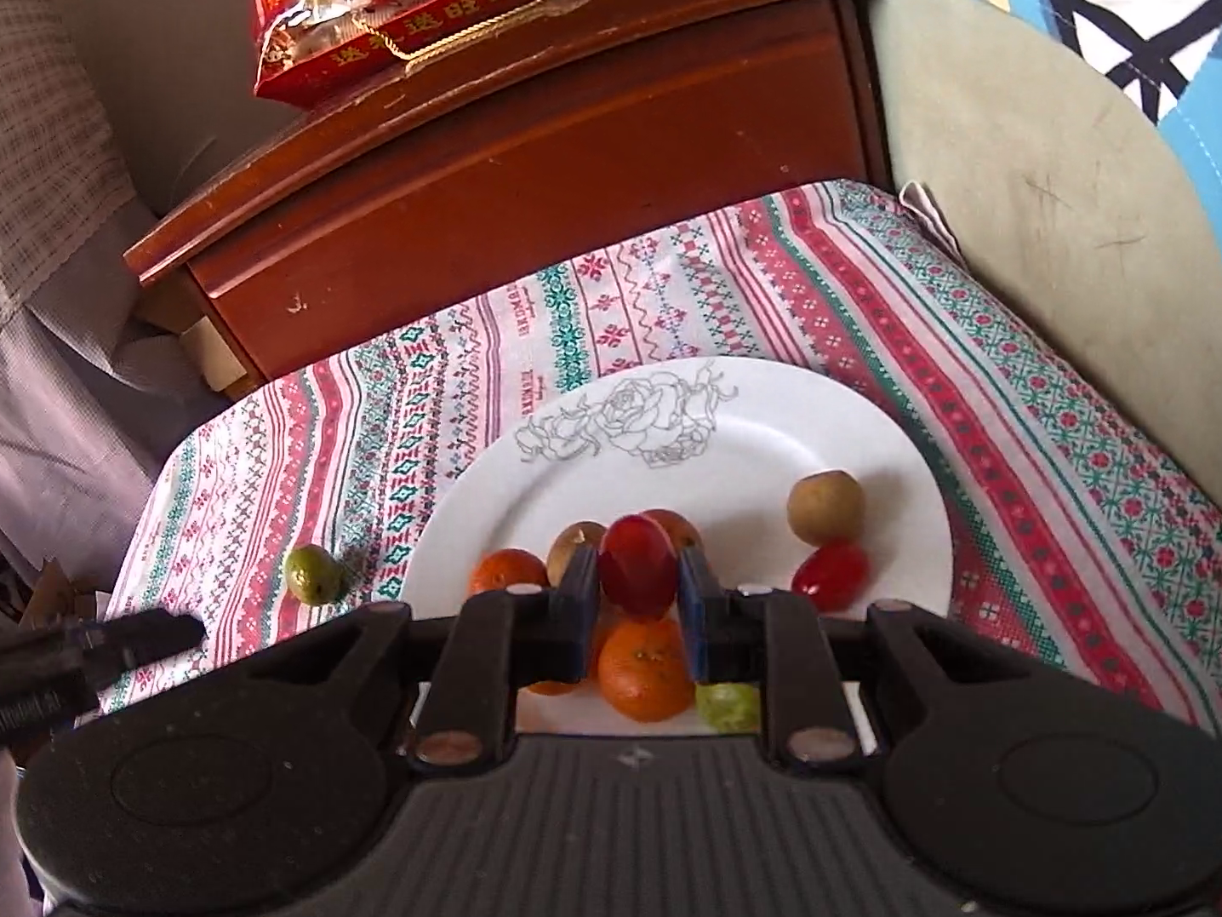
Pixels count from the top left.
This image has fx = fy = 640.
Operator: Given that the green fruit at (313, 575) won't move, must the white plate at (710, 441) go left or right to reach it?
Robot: Left
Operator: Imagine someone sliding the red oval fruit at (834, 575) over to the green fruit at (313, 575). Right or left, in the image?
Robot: Left
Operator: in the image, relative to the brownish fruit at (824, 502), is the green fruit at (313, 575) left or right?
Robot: Left
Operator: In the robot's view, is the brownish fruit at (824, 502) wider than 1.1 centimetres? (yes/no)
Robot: Yes
